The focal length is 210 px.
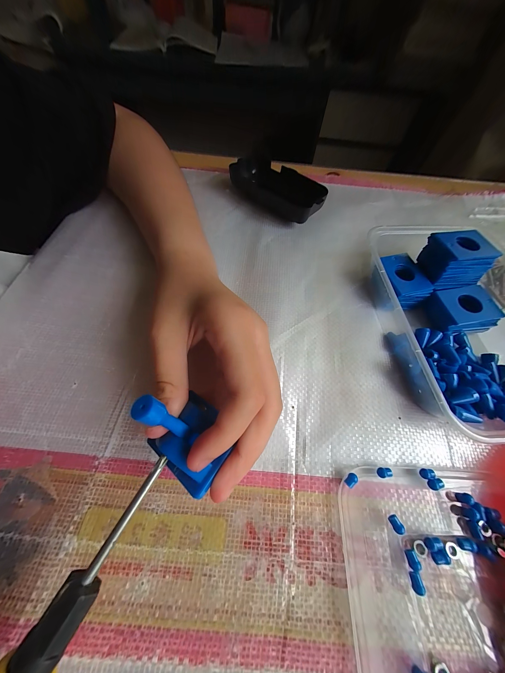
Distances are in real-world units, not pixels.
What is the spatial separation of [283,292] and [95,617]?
0.218 metres

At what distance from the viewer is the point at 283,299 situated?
187 millimetres

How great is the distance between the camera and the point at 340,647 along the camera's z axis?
0.318ft

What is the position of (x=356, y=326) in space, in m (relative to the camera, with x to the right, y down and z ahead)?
(0.090, -0.009, 0.182)

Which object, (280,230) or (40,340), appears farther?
(280,230)

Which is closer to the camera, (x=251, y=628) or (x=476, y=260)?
(x=251, y=628)

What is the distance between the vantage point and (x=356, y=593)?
10.7 cm

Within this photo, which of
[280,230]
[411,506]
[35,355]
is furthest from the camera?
[280,230]

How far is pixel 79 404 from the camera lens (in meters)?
0.137

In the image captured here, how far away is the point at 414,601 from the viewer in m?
0.107

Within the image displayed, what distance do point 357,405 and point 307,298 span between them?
0.095 m

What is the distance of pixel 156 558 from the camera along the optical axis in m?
0.107

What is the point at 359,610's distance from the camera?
0.339 ft

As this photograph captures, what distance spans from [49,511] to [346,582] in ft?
0.524

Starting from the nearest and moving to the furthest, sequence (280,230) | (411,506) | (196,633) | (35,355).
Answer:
(196,633) → (411,506) → (35,355) → (280,230)

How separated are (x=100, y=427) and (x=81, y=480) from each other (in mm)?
28

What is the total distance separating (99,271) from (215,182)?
178 millimetres

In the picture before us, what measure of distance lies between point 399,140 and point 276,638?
141.1cm

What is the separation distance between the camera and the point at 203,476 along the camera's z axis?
9.3 cm

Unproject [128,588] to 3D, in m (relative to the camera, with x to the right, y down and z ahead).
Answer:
(-0.060, 0.123, 0.103)

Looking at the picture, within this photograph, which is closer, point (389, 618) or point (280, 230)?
point (389, 618)

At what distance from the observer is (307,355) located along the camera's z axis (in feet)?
0.538

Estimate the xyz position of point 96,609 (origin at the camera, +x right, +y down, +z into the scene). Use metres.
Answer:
(-0.073, 0.128, 0.099)
